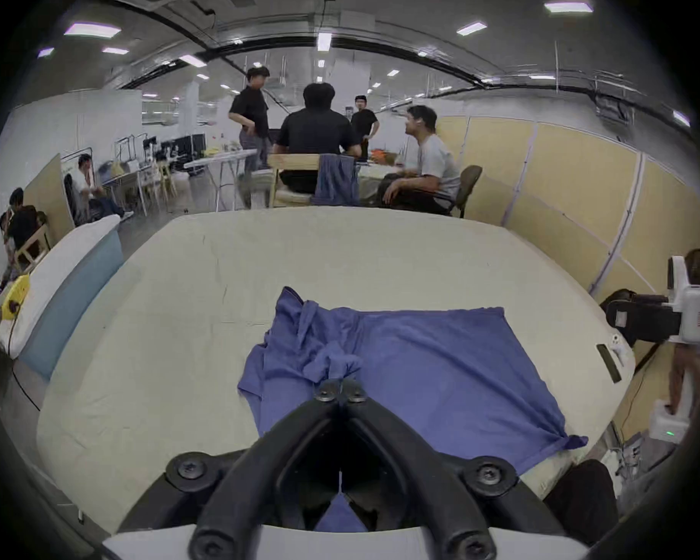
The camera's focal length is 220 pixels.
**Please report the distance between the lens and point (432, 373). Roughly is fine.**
roughly 0.34m

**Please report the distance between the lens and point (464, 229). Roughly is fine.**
roughly 0.97m

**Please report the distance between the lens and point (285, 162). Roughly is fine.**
roughly 1.10m

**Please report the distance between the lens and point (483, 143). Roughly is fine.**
roughly 1.70m

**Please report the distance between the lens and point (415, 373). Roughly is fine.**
roughly 0.34m

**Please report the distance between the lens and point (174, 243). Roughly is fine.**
roughly 0.62m

